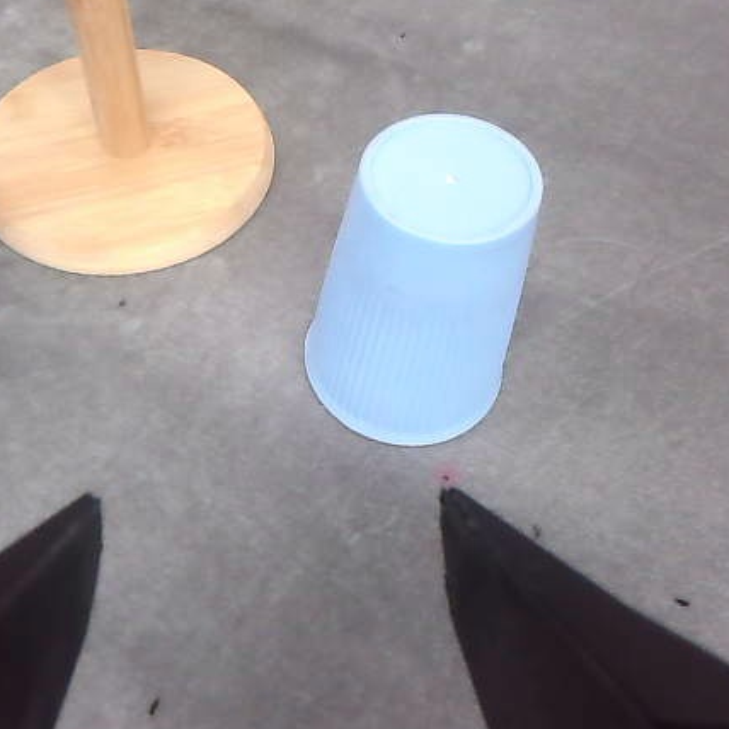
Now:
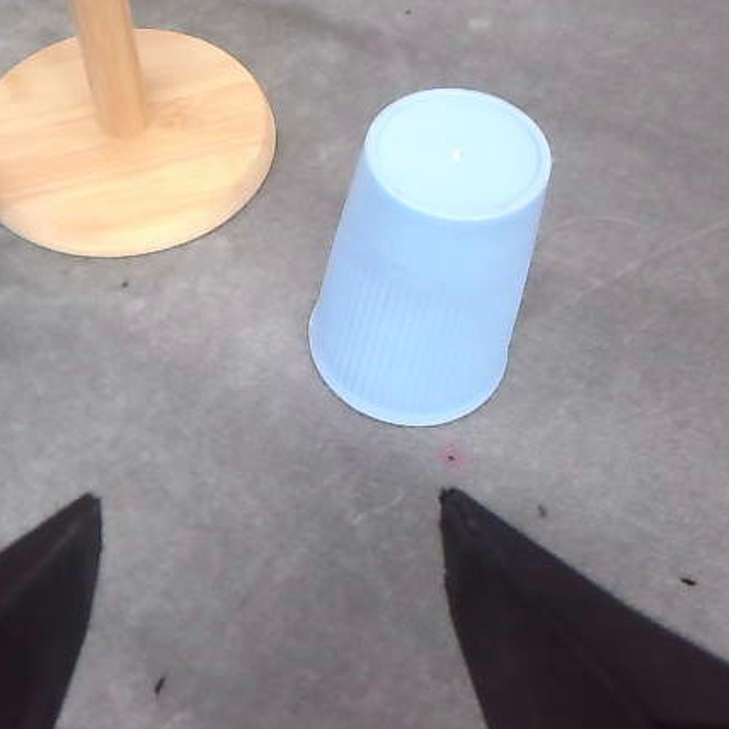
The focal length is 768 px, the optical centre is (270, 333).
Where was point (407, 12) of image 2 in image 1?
[402, 35]
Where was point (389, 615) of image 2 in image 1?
[384, 636]
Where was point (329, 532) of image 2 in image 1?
[324, 552]
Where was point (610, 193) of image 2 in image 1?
[603, 214]
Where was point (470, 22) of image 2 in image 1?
[465, 46]
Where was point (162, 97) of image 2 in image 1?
[162, 118]
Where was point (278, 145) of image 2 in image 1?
[276, 165]
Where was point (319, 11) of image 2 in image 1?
[315, 33]
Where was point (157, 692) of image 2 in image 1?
[152, 713]
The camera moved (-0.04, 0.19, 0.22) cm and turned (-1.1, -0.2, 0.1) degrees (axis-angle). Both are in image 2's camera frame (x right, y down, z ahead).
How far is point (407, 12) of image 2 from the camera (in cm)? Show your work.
Match in image 1: (402, 35)
Lens distortion: small
Corrected for the turn = (402, 35) rotated by (1.1, 0.2, -0.1) degrees = (405, 17)
Parallax in y = 17 - 12 = 5 px, too small to triangulate
Depth ≈ 44.9 cm
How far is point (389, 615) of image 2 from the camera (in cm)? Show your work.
Match in image 1: (384, 636)
Lens distortion: small
Corrected for the turn = (384, 636) rotated by (1.1, 0.2, -0.1) degrees = (386, 619)
Parallax in y = 619 - 615 = 4 px, too small to triangulate
Depth ≈ 26.8 cm
